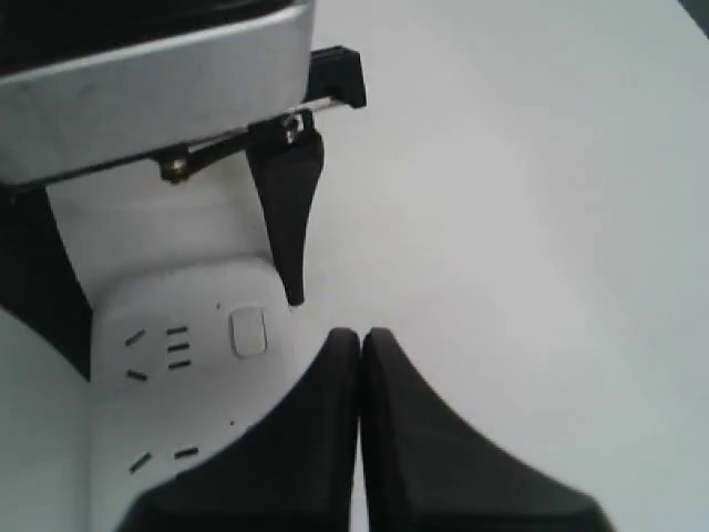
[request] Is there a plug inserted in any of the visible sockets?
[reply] No, none is plugged in.
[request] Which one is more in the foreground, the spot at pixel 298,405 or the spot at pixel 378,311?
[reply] The spot at pixel 298,405.
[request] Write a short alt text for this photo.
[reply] Black gripper fingers above a white power strip on a plain white surface.
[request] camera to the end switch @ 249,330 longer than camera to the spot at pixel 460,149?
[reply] Nope.
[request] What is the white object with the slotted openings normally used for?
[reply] It is used to supply electricity to devices plugged into it.
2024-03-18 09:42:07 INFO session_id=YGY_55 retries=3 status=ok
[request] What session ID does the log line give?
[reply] YGY_55
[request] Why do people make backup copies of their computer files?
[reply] Backups let them recover their files if the originals are lost or damaged.
